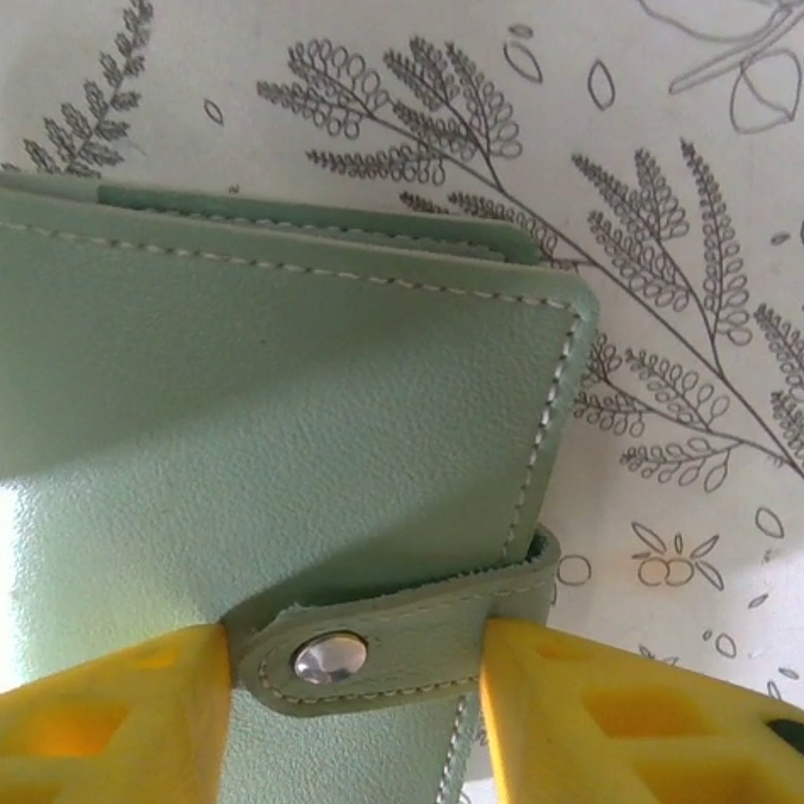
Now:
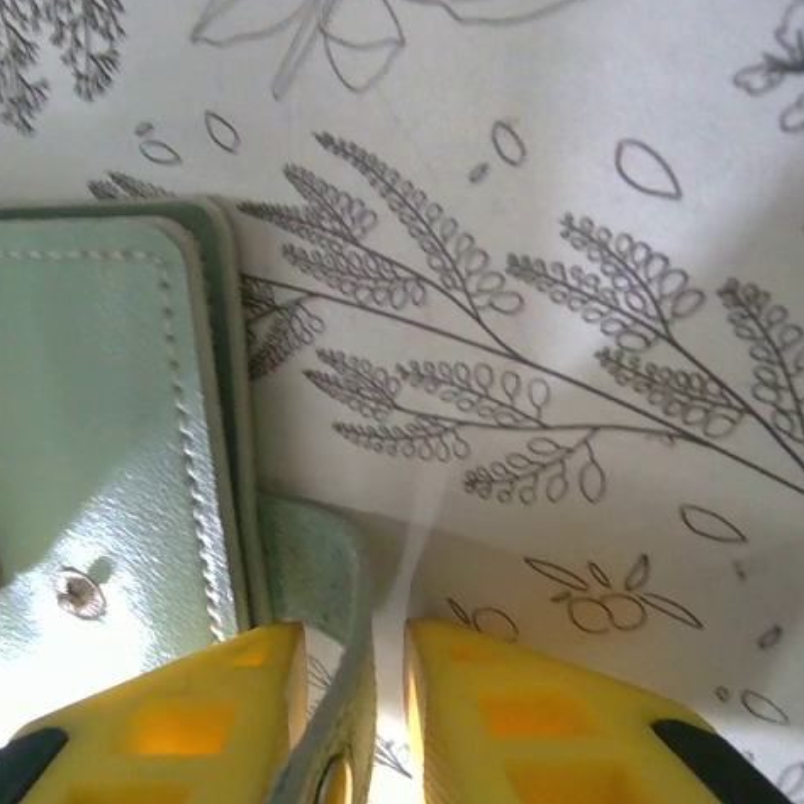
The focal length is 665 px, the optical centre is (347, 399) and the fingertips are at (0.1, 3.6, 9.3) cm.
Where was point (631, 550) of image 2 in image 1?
[711, 530]
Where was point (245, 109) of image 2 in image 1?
[635, 82]
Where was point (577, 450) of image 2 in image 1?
[719, 453]
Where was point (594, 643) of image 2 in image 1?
[644, 592]
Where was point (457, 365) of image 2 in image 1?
[675, 365]
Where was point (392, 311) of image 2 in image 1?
[653, 306]
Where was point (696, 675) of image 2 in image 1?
[698, 621]
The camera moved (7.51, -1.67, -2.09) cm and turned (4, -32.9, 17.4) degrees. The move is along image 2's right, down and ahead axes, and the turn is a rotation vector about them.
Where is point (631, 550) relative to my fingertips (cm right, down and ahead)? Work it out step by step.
Same point in image 1: (711, 530)
Lens distortion: small
Corrected for the turn = (711, 530) rotated by (-4, 32.9, -17.4) degrees = (1661, 403)
Shift in x = 1661 - 631 = 1030 px
Pixels from centre = 1661 - 347 = 1314 px
Depth = (focal length × move right - pixels from centre × move ahead) / shift = (665 × 7.51 - 1314 × (-2.09)) / 1030 = (4994.15 - (-2746.26)) / 1030 = 7740.41 / 1030 = 7.5 cm
Right of the camera = (x - centre x) × depth / focal length = (631 - 347) × 7.5 / 665 = 3.2 cm
Down from the camera = (y - centre y) × depth / focal length = (550 - 399) × 7.5 / 665 = 1.7 cm
From the fingertips = (right, down, depth) - fingertips = (3.2, 1.7, 7.5) - (0.1, 3.6, 9.3) = (3.1, -1.9, -1.8) cm
Between the fingers? no
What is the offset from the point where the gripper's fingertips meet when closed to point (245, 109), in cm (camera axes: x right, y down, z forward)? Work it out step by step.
Same point in image 1: (635, 82)
Lens distortion: small
Corrected for the turn = (635, 82) rotated by (-4, 32.9, -17.4) degrees = (1091, -190)
Shift in x = 1091 - 245 = 846 px
Pixels from centre = 1091 - 347 = 744 px
Depth = (focal length × move right - pixels from centre × move ahead) / shift = (665 × 7.51 - 744 × (-2.09)) / 846 = (4994.15 - (-1554.96)) / 846 = 6549.11 / 846 = 7.7 cm
Right of the camera = (x - centre x) × depth / focal length = (245 - 347) × 7.7 / 665 = -1.2 cm
Down from the camera = (y - centre y) × depth / focal length = (109 - 399) × 7.7 / 665 = -3.4 cm
From the fingertips = (right, down, depth) - fingertips = (-1.2, -3.4, 7.7) - (0.1, 3.6, 9.3) = (-1.3, -7.0, -1.6) cm
Between the fingers? no
